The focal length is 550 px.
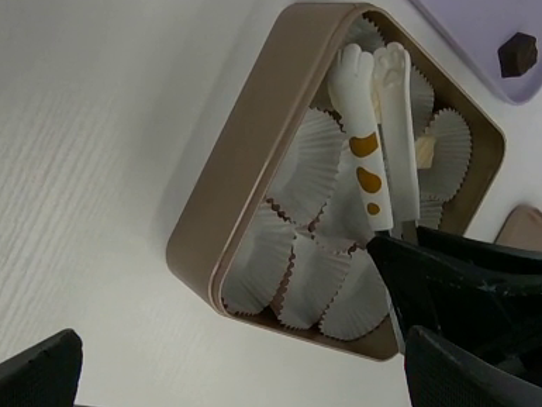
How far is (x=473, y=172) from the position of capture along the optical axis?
41.8cm

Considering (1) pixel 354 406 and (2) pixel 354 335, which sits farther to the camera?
(1) pixel 354 406

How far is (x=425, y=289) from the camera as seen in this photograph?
0.914ft

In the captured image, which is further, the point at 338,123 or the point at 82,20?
the point at 338,123

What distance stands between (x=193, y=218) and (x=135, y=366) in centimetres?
10.6

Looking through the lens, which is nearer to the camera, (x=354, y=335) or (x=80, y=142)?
(x=80, y=142)

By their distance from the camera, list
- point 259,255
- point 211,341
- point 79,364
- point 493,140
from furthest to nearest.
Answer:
1. point 493,140
2. point 211,341
3. point 259,255
4. point 79,364

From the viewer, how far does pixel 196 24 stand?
30.2cm

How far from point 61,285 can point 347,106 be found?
0.599ft

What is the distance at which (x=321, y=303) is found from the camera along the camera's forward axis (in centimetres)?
38.2

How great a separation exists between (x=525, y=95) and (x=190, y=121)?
1.019 feet

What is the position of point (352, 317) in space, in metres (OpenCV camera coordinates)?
(0.060, 0.085, 0.407)

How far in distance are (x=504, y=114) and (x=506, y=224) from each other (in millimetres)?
111

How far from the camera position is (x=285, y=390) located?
0.431 meters

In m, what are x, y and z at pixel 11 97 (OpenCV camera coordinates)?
(-0.121, -0.049, 0.258)

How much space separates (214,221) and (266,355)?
150 mm

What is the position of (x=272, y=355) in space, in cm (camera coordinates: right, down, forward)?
(0.1, 11.5, 41.0)

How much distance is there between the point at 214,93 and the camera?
1.051ft

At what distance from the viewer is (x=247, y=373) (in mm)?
401

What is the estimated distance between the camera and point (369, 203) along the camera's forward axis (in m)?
0.302

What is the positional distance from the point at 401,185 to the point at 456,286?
0.065m

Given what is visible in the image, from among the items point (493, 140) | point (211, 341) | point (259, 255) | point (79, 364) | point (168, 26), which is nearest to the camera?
point (79, 364)

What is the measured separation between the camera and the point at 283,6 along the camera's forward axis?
0.330 meters
